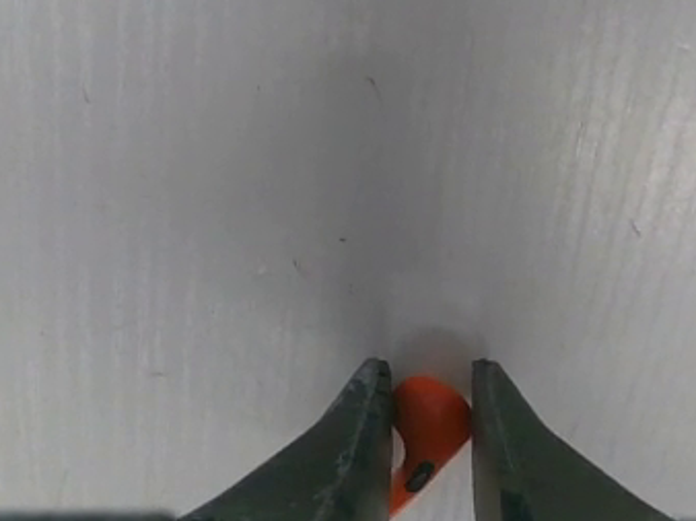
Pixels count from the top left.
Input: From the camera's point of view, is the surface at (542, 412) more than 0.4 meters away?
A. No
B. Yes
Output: A
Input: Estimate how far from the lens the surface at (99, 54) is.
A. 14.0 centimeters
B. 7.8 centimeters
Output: A
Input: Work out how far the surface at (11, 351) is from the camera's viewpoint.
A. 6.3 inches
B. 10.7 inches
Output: A
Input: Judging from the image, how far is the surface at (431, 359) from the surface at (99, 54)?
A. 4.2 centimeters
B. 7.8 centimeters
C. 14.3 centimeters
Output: B
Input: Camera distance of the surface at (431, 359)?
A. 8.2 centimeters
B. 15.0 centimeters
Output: B
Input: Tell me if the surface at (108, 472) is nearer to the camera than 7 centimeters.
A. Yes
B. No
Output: B
